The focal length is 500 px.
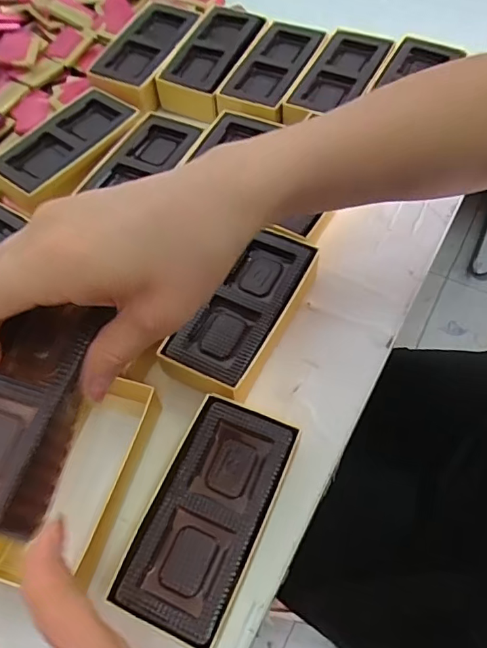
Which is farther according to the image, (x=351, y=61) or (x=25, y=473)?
(x=351, y=61)

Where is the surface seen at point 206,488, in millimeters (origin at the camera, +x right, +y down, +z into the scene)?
(-19, 87, 263)

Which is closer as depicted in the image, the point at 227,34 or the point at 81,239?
the point at 81,239

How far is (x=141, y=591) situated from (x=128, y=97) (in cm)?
37.7

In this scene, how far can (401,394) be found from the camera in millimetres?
506

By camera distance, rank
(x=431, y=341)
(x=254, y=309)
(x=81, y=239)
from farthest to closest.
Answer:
(x=431, y=341) → (x=254, y=309) → (x=81, y=239)

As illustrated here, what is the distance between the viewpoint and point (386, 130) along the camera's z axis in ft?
0.846

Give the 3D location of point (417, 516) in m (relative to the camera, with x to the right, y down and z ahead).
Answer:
(0.151, 0.167, 0.427)

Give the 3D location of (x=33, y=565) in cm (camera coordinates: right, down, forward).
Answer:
(-7.8, 9.0, 18.6)

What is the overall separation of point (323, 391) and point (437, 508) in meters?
0.196

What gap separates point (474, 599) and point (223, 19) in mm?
537

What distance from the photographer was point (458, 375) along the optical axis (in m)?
0.500

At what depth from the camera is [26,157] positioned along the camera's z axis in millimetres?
394

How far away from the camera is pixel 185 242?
198mm

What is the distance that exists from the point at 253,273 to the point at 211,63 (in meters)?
0.234

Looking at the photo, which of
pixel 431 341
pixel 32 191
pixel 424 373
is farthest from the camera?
pixel 431 341

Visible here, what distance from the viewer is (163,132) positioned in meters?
0.412

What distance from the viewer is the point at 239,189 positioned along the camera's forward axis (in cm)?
20.9

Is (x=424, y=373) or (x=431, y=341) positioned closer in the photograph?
(x=424, y=373)

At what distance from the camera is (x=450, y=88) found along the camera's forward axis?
271mm

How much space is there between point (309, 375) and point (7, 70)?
39.9 centimetres

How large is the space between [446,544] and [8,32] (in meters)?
0.593

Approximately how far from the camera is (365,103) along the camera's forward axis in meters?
0.256
